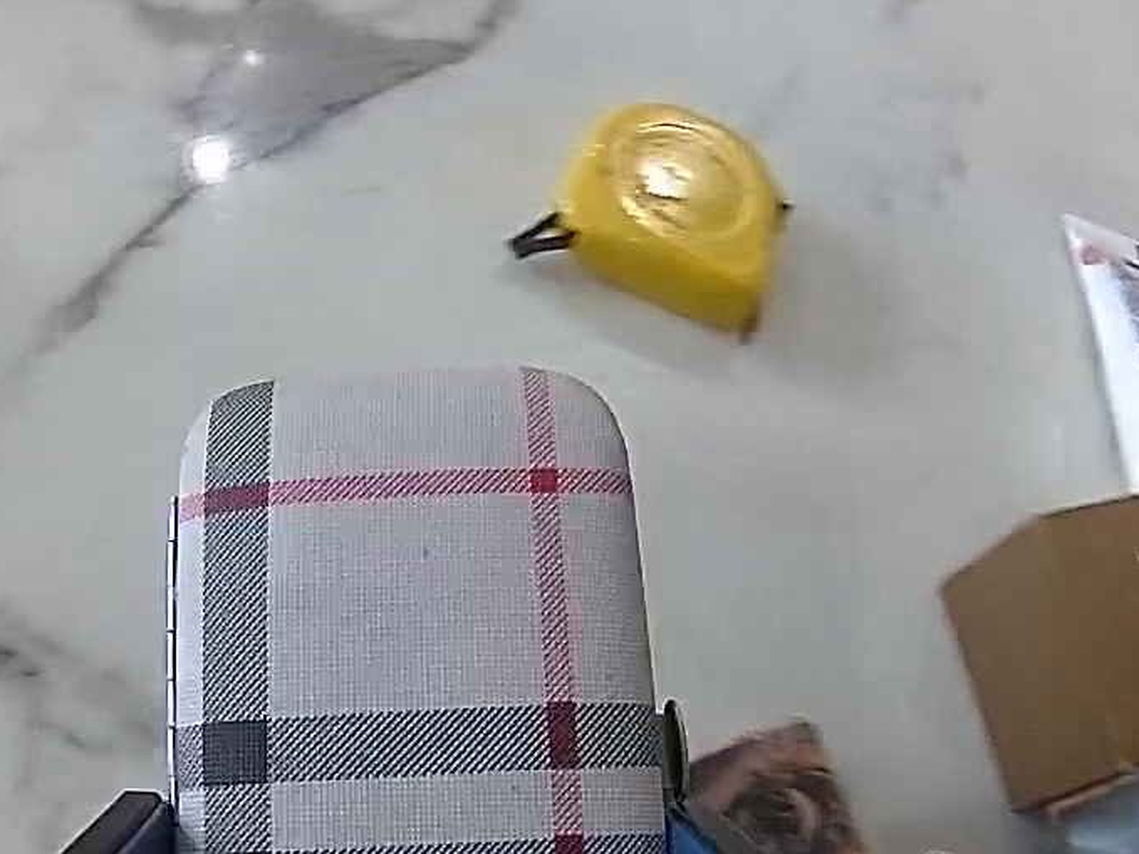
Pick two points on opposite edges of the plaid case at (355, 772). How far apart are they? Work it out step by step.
Physical span ≈ 5.9 cm
Endpoints: (165, 779), (666, 763)
Span in the image = sqrt((666 - 165)^2 + (779 - 763)^2) = 501 px
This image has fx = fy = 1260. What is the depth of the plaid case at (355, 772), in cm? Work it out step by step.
Depth = focal length * physical span / span in the image = 1260 * 5.9 / 501 = 14.8 cm
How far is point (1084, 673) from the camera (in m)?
0.238
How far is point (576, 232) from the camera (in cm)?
28.9
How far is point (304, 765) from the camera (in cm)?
14.1
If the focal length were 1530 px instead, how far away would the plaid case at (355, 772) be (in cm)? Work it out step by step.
Depth = focal length * physical span / span in the image = 1530 * 5.9 / 501 = 18.0 cm
